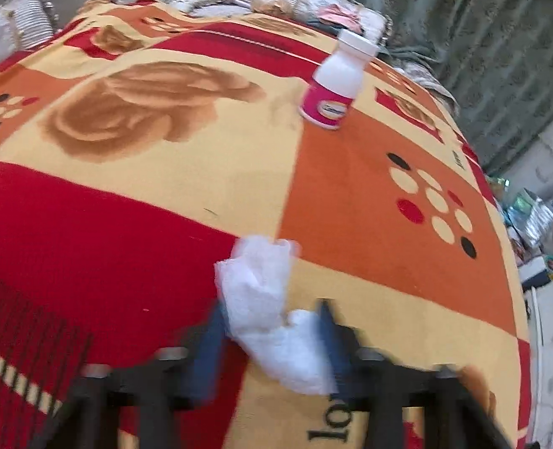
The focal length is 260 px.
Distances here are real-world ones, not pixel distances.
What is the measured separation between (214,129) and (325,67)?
4.99 inches

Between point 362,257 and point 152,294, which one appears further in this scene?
point 362,257

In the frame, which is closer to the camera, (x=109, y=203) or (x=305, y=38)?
(x=109, y=203)

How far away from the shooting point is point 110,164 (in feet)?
0.494

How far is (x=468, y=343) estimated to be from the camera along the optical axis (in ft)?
0.539

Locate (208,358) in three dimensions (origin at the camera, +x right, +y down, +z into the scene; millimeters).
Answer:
(-24, 46, 78)

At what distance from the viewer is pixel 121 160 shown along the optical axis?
15.5 cm

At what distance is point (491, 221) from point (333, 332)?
1.309 feet

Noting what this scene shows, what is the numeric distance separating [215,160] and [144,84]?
13.5cm

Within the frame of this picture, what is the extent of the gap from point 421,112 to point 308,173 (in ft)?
1.425

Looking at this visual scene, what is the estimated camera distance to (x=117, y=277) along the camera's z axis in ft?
0.377

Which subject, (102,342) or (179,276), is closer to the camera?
(102,342)

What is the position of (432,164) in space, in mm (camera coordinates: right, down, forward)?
(222, -90, 316)

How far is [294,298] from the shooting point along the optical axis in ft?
0.465

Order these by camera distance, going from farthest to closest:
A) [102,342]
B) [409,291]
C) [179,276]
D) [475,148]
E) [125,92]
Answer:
[475,148] → [125,92] → [409,291] → [179,276] → [102,342]

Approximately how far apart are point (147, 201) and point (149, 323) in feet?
0.244

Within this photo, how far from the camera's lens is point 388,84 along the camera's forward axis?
1.604 ft

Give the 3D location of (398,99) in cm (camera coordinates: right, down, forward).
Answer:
(24.4, -25.4, 43.6)

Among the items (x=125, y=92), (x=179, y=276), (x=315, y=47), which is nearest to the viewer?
(x=179, y=276)

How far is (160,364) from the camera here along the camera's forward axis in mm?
68

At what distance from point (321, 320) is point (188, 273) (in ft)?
0.239

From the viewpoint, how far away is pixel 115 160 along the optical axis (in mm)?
153

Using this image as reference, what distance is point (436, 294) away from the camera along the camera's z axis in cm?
18.0
